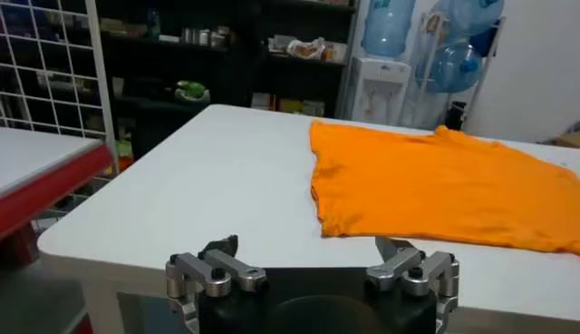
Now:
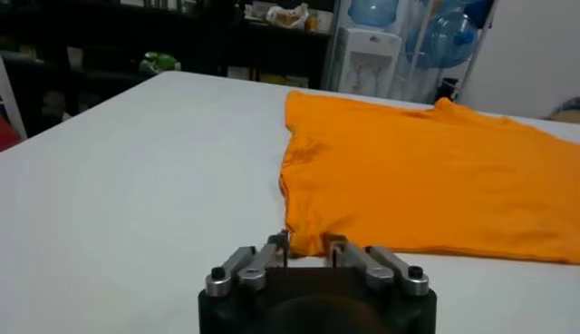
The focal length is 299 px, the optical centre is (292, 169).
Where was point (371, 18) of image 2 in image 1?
[382, 49]
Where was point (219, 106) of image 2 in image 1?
[259, 135]
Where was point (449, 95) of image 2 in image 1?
[459, 118]
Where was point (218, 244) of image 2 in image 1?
[275, 228]
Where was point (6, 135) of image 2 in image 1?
[103, 157]
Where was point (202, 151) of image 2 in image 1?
[253, 169]
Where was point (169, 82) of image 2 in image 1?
[214, 115]
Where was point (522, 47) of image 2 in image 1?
[529, 72]
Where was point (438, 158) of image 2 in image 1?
[429, 175]
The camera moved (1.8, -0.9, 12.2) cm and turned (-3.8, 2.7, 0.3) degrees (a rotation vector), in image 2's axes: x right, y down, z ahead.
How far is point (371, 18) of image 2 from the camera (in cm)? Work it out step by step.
Match in image 1: (382, 49)
Lens distortion: small
Corrected for the turn = (382, 49) rotated by (3.8, -2.7, -0.3) degrees = (369, 27)
Shift in y = 27 − 18 = 9 px, too small to triangulate
Depth ≈ 158.0 cm
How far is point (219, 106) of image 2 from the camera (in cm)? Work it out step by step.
Match in image 1: (259, 135)
Lens distortion: small
Corrected for the turn = (259, 135) rotated by (3.8, -2.7, -0.3) degrees = (244, 115)
Shift in x = 244 − 219 = 25 px
Pixels from centre = 244 − 292 = -48 px
Depth = (focal length × move right − pixels from centre × move ahead) / shift = (299 × 1.8 − (-48) × 12.2) / 25 = (538.2 − (-585.6)) / 25 = 1123.8 / 25 = 45.0 cm
